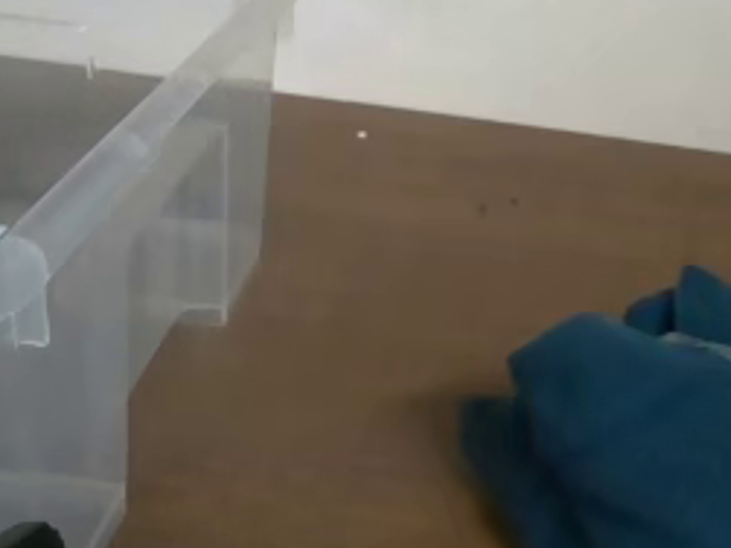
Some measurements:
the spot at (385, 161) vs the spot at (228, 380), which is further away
The spot at (385, 161).
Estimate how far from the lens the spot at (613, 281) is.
46.4 centimeters.
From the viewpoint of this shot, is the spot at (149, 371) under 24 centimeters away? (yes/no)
No.
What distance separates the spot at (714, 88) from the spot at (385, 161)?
21.8 centimeters.
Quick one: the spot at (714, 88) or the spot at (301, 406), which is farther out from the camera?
The spot at (714, 88).
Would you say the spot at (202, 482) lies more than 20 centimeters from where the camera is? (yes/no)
Yes.
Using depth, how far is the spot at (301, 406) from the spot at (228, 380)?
3.4 centimeters.
